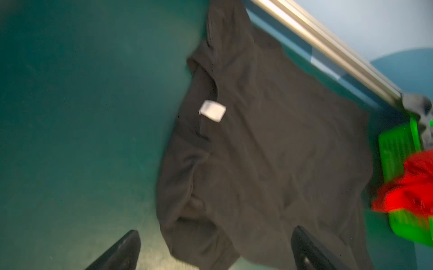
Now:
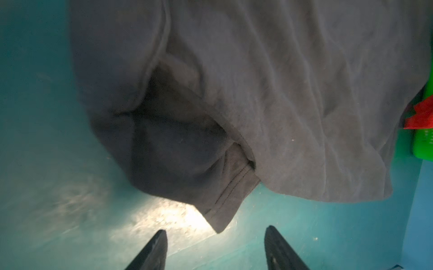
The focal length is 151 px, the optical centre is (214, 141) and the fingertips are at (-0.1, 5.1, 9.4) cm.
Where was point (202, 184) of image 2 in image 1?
[204, 255]
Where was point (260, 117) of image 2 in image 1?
[235, 216]
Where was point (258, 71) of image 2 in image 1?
[235, 190]
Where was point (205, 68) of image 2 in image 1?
[205, 201]
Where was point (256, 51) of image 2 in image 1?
[233, 181]
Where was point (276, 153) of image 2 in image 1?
[246, 237]
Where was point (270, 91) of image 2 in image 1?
[241, 201]
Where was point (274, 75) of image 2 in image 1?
[243, 193]
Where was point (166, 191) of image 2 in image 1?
[185, 259]
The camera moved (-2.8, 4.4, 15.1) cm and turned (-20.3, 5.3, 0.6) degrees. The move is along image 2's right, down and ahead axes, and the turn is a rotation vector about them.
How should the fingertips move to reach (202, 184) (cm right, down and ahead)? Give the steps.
In image 1: (204, 255)
Lens distortion: small
Corrected for the turn = (204, 255) rotated by (20.3, -5.3, -0.6) degrees = (193, 187)
Disparity in x = 193 - 202 = -9 px, too small to triangulate
Depth by eye ≈ 13.5 cm
Right of the camera ≈ -1.0 cm
Down from the camera ≈ 3.5 cm
From the fingertips = (right, down, depth) - fingertips = (-1.0, 3.5, 13.5) - (-0.1, 5.1, 9.4) = (-0.9, -1.6, 4.1) cm
Between the fingers? no
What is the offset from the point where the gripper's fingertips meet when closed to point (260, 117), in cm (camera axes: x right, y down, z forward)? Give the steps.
In image 1: (235, 216)
Lens distortion: small, but non-square pixels can throw off triangulation
Depth by eye ≈ 14.7 cm
Right of the camera = (x - centre x) · depth / focal length = (260 - 214) · 14.7 / 151 = 4.5 cm
Down from the camera = (y - centre y) · depth / focal length = (117 - 141) · 14.7 / 151 = -2.3 cm
From the fingertips = (right, down, depth) - fingertips = (4.5, -2.3, 14.7) - (-0.1, 5.1, 9.4) = (4.6, -7.4, 5.3) cm
Between the fingers? no
